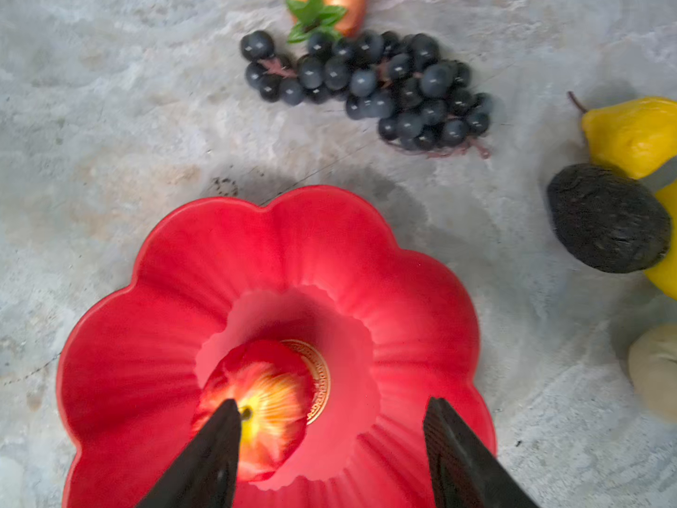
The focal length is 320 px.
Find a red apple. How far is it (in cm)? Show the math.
Location: (274, 397)
Edge pixels: (214, 371), (300, 441)
Size in the image = √((300 − 214)² + (441 − 371)²) = 111 px
True size ≈ 5.9 cm
Depth = focal length × true size ÷ size in the image = 320 × 5.9 ÷ 111 = 17.0 cm
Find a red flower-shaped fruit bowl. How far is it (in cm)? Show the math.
Location: (142, 329)
Edge pixels: (61, 353), (479, 353)
Size in the image = 479 − 61 = 418 px
True size ≈ 24.2 cm
Depth = focal length × true size ÷ size in the image = 320 × 24.2 ÷ 418 = 18.5 cm
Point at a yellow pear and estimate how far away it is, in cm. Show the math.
Location: (638, 133)
Edge pixels: (630, 101), (648, 175)
Size in the image = √((648 − 630)² + (175 − 101)²) = 76 px
True size ≈ 5.3 cm
Depth = focal length × true size ÷ size in the image = 320 × 5.3 ÷ 76 = 22.3 cm
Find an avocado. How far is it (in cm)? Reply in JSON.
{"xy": [606, 219], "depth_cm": 21.2}
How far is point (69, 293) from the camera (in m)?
0.228
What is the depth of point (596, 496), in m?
0.240
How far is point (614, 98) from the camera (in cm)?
27.1
